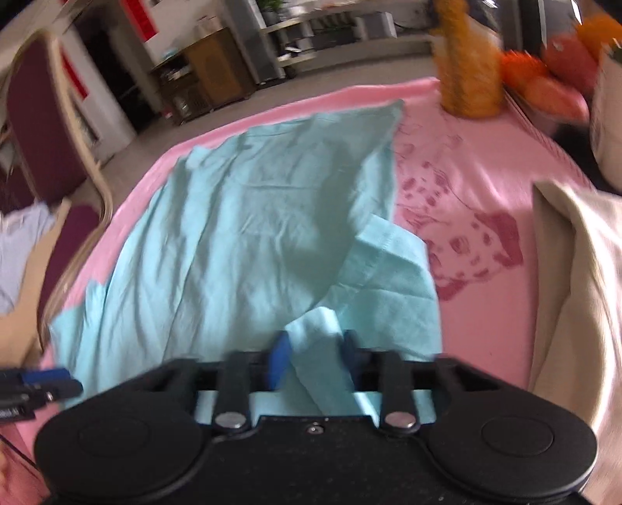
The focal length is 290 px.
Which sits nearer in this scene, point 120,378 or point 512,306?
point 512,306

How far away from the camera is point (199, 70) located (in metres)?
1.72

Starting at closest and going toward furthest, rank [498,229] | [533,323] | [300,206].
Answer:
[533,323]
[498,229]
[300,206]

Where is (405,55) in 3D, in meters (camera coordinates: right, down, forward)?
(0.660, -1.602, 1.669)

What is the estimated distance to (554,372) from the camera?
102mm

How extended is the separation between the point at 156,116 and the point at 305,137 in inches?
152.27

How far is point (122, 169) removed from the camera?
215.8 cm

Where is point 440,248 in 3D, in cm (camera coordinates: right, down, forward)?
(9.0, -1.5, 19.8)

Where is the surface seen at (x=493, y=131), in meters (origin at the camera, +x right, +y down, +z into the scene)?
(0.203, -0.157, 0.260)

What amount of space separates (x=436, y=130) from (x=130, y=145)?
3.63m

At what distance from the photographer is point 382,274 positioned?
0.18m

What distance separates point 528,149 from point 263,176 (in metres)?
0.30

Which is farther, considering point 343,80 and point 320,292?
point 343,80

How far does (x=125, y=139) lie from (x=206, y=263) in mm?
3738

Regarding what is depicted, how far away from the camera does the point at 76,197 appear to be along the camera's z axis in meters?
0.50

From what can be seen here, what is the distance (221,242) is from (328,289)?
12.9 cm

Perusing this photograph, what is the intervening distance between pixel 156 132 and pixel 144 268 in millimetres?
2965

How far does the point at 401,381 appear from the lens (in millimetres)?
73

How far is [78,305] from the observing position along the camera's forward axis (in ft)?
1.01

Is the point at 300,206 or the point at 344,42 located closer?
the point at 300,206

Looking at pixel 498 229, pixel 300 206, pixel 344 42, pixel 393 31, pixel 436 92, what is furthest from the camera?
pixel 344 42

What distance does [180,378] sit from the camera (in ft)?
0.24

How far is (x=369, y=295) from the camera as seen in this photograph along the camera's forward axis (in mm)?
178
